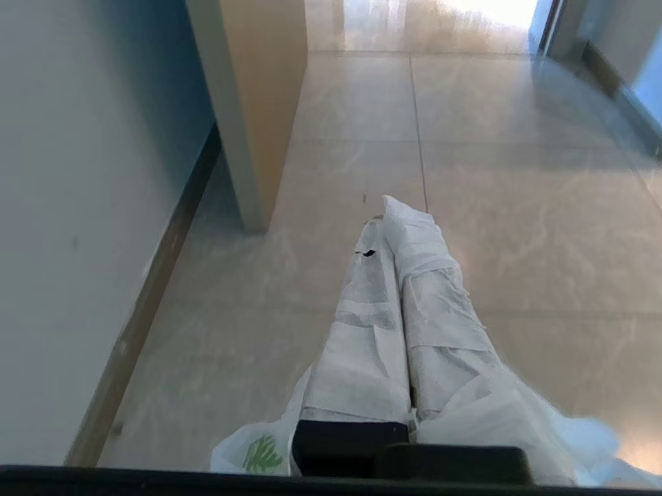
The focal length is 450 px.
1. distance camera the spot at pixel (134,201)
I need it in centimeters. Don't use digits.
Ninety centimetres.
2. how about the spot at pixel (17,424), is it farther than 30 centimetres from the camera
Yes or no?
Yes.
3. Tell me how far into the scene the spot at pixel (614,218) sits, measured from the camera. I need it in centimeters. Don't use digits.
One hundred eleven centimetres.
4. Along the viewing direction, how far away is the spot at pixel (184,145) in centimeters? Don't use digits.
One hundred fourteen centimetres.
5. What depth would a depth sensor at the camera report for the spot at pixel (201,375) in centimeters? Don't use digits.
Eighty-six centimetres.
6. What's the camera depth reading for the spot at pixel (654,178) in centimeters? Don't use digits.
One hundred twenty-one centimetres.
